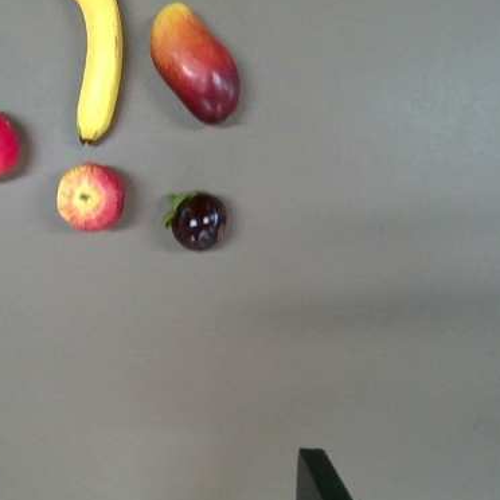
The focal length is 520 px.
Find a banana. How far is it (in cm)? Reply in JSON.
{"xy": [98, 45], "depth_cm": 51.0}
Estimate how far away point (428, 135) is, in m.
0.547
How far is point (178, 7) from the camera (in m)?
0.501
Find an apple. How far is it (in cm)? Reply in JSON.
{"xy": [90, 198], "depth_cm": 51.6}
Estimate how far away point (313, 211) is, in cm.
57.0
